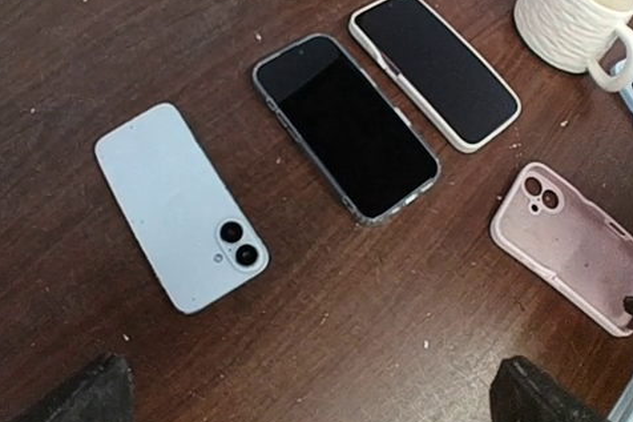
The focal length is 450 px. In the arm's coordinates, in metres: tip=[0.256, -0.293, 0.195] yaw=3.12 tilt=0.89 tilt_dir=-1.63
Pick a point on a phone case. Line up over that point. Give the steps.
Phone case: at (173, 199)
Going straight down, the gripper lands at: (296, 375)
Error right in the image ≈ -0.085 m
Error up in the image ≈ 0.111 m
Image right, in the arm's axes = (cos(yaw), sin(yaw)) = (cos(3.12), sin(3.12)) = (-1.000, 0.022)
Image up, in the arm's axes = (-sin(yaw), cos(yaw)) = (-0.022, -1.000)
Move = error right · image right + error up · image up = -0.085 · (-1.000, 0.022) + 0.111 · (-0.022, -1.000) = (0.083, -0.113) m
New position = tip + move = (0.256, -0.293) + (0.083, -0.113) = (0.339, -0.406) m
Length of the move = √(0.083² + (-0.113)²) = 0.140 m
Lined up already (within 0.02 m)? 0.140 ≥ 0.02, so no
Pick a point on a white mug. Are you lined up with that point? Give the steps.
White mug: at (579, 3)
Going straight down, the gripper lands at: (296, 375)
Error right in the image ≈ 0.222 m
Error up in the image ≈ 0.258 m
Image right, in the arm's axes = (cos(yaw), sin(yaw)) = (cos(3.12), sin(3.12)) = (-1.000, 0.022)
Image up, in the arm's axes = (-sin(yaw), cos(yaw)) = (-0.022, -1.000)
Move = error right · image right + error up · image up = 0.222 · (-1.000, 0.022) + 0.258 · (-0.022, -1.000) = (-0.228, -0.253) m
New position = tip + move = (0.256, -0.293) + (-0.228, -0.253) = (0.028, -0.546) m
Length of the move = √((-0.228)² + (-0.253)²) = 0.341 m
Lined up (within 0.02 m)? 0.341 ≥ 0.02, so no
